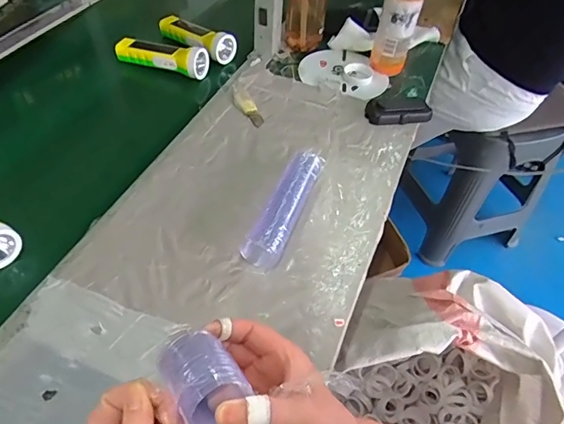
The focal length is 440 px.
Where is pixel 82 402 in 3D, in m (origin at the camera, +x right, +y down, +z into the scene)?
(-0.190, 0.182, 0.419)

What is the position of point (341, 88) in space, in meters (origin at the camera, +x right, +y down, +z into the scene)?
(0.096, -0.200, 0.712)

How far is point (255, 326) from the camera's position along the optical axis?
0.35 meters

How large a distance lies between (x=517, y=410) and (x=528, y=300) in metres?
0.85

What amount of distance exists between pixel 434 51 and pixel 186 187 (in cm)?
46.0

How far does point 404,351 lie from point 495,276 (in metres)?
0.95

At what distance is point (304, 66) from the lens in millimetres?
739

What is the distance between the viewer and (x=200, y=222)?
1.844 ft

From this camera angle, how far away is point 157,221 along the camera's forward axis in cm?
55.4

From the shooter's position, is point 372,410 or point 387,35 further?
point 372,410

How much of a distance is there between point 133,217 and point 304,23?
16.69 inches

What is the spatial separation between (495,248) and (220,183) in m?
1.10

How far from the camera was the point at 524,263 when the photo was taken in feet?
4.80

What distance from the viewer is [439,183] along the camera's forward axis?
4.032 feet

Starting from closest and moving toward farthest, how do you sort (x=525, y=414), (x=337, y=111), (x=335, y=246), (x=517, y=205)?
1. (x=335, y=246)
2. (x=337, y=111)
3. (x=525, y=414)
4. (x=517, y=205)

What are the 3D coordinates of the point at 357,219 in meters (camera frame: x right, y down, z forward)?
(0.100, 0.010, 0.576)

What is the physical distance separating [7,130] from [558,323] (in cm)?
138.1

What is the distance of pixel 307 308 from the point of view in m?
0.51

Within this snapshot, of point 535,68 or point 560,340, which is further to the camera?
point 560,340

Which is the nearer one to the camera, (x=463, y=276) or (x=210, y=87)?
(x=210, y=87)

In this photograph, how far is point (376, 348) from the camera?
0.69 metres

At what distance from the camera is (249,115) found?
671 millimetres

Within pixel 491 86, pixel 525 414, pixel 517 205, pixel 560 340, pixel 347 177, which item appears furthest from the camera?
pixel 517 205
